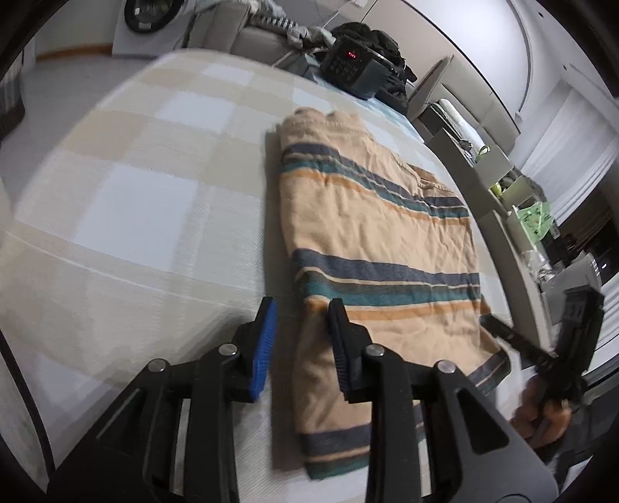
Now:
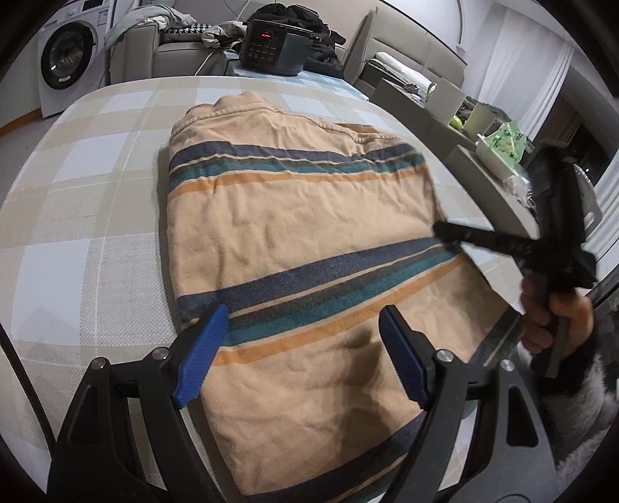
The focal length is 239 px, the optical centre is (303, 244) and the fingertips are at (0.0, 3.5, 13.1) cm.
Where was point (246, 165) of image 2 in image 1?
[349, 174]
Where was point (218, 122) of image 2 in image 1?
[331, 131]
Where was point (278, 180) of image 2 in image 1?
[368, 195]
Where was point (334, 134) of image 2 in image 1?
[405, 173]
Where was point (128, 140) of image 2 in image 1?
[234, 110]
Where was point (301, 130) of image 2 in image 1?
[385, 161]
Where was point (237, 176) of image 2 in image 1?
[343, 180]
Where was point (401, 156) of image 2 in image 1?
[450, 207]
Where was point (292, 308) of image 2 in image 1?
[368, 290]
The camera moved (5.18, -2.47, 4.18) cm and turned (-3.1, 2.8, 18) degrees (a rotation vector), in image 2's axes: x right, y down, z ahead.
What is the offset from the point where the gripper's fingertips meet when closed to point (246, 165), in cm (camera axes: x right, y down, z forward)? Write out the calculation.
Same point in image 1: (349, 174)
Lens distortion: too large to triangulate
Depth by eye ≈ 17.0 cm
Right of the camera ≈ -4.3 cm
Down from the camera ≈ -5.9 cm
From the fingertips = (right, down, depth) - fingertips = (-4.3, -5.9, 17.0) - (0.0, 3.5, 13.1) = (-4.3, -9.4, 3.9) cm
Would closing now pinch that exact spot? no
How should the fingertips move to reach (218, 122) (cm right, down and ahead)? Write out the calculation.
Same point in image 1: (331, 131)
Lens distortion: too large to triangulate
Depth by eye ≈ 18.1 cm
Right of the camera ≈ -7.5 cm
Down from the camera ≈ -10.8 cm
From the fingertips = (right, down, depth) - fingertips = (-7.5, -10.8, 18.1) - (0.0, 3.5, 13.1) = (-7.5, -14.3, 5.0) cm
Would closing now pinch that exact spot? no
